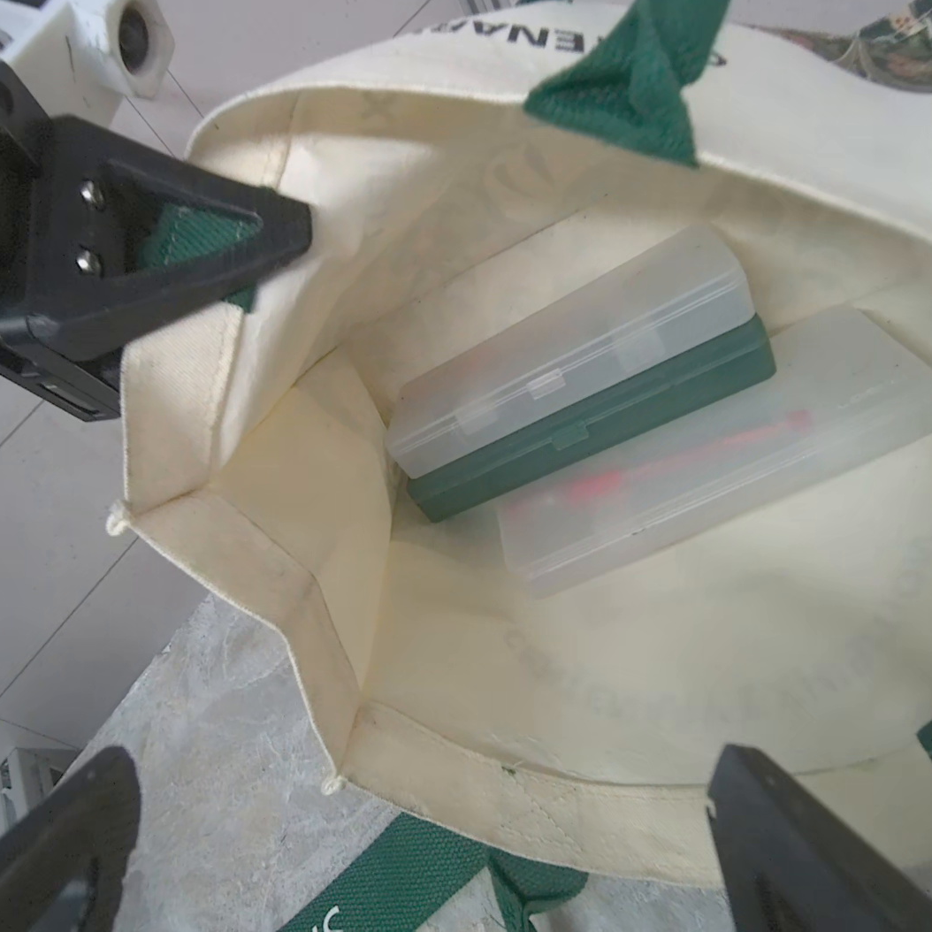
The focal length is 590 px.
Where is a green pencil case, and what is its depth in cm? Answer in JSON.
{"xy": [574, 366], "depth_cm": 29.4}
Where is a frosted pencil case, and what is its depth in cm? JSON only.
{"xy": [721, 459], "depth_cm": 28.1}
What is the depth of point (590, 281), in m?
0.318
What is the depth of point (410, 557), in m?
0.328
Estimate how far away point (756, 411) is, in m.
0.284
